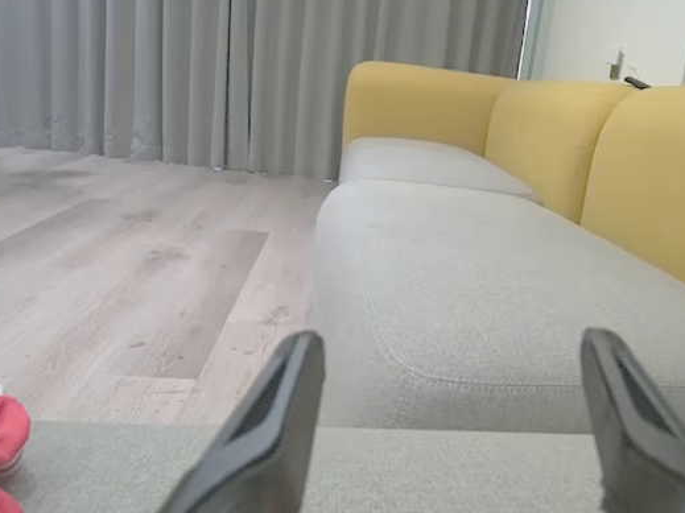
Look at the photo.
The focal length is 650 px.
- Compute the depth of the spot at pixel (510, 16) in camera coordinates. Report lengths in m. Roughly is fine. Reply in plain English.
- 3.5 m, roughly.
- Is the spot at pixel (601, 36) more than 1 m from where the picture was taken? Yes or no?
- yes
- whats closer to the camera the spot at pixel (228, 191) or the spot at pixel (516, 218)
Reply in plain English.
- The spot at pixel (516, 218).
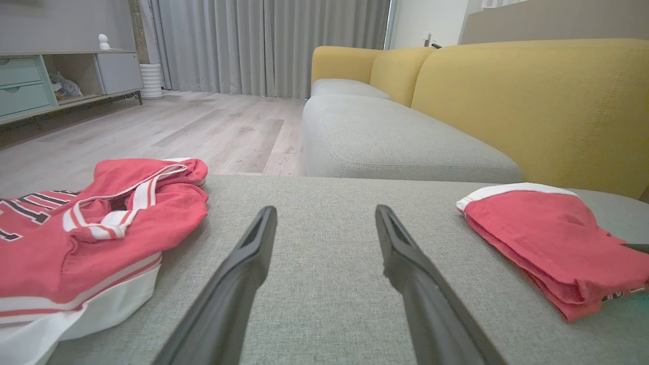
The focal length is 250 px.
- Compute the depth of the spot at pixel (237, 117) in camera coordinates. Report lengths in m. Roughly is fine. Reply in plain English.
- 2.2 m, roughly.
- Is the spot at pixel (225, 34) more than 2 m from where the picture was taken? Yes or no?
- yes
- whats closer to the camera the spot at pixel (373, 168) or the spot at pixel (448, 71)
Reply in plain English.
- The spot at pixel (373, 168).
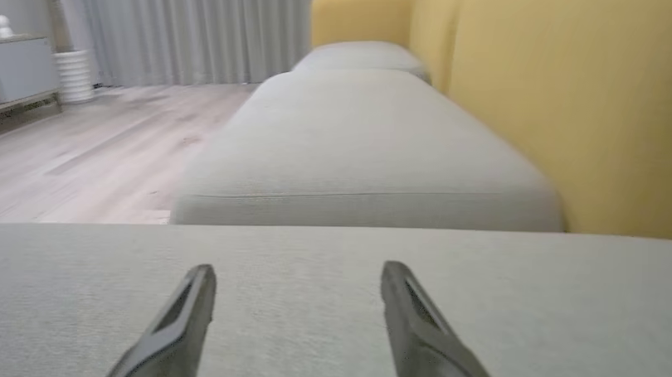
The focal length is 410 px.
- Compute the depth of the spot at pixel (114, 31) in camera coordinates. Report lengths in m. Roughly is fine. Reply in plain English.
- 3.5 m, roughly.
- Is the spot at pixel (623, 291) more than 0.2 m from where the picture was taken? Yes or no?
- yes
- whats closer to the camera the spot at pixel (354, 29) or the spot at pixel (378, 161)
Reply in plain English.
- The spot at pixel (378, 161).
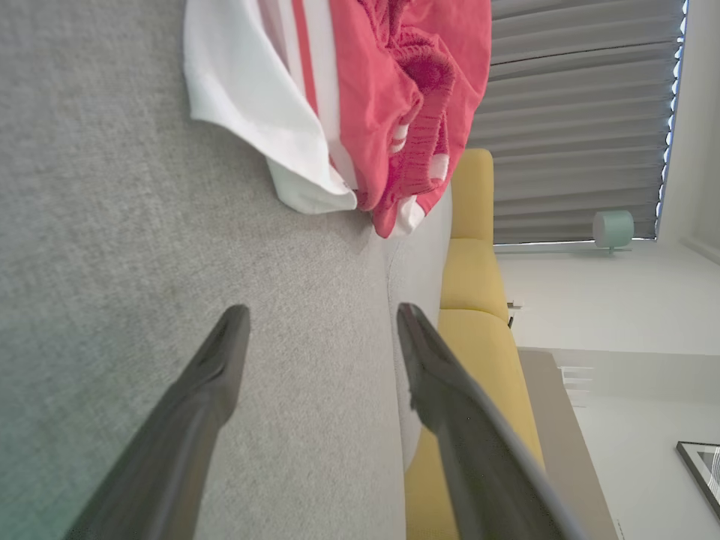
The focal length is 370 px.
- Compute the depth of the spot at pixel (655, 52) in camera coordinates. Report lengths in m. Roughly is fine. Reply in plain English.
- 3.0 m, roughly.
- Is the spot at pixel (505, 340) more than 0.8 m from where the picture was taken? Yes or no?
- yes
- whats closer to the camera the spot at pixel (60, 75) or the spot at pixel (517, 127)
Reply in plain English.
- The spot at pixel (60, 75).
